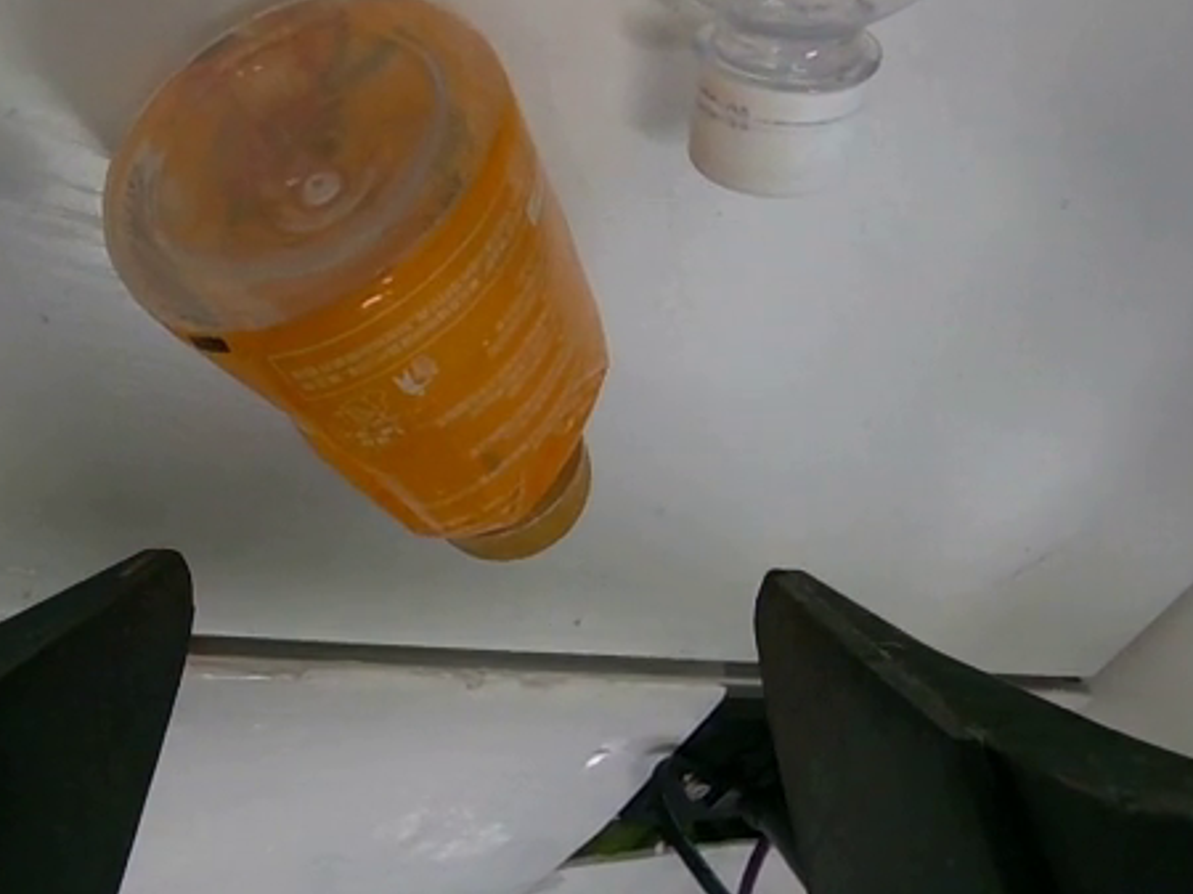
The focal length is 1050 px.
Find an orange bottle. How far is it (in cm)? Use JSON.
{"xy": [330, 208], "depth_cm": 14.0}
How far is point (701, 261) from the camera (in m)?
0.252
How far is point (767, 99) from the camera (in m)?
0.176
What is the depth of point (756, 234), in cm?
25.6
